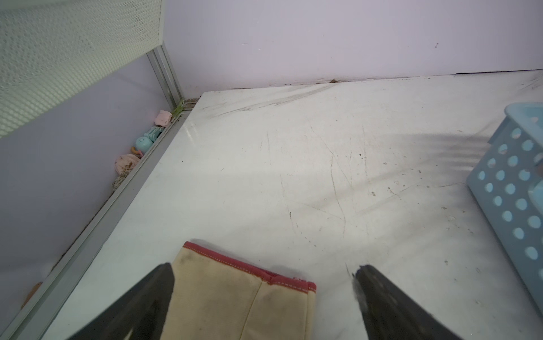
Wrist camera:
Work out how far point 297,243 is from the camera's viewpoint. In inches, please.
7.3 inches
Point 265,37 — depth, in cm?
37.5 centimeters
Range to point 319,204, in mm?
213 millimeters
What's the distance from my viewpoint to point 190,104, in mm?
458 millimeters
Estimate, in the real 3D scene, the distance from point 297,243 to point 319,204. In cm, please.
5.0 centimeters
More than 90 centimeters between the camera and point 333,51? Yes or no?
no
